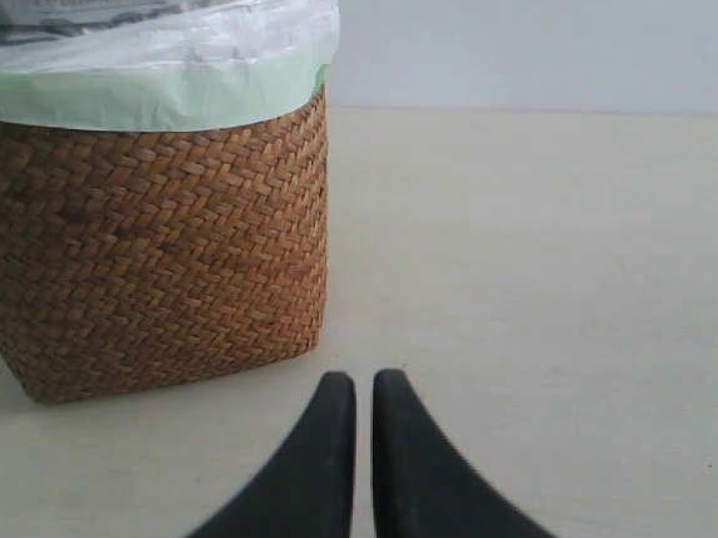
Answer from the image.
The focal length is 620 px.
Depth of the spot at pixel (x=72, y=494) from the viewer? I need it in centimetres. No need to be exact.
29 centimetres
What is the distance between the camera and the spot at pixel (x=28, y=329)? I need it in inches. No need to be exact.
11 inches
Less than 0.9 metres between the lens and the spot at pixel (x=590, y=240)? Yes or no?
Yes
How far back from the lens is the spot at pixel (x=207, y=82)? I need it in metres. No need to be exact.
0.24 metres
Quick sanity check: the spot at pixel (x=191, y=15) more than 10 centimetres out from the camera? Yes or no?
Yes
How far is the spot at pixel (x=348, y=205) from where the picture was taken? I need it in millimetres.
503 millimetres
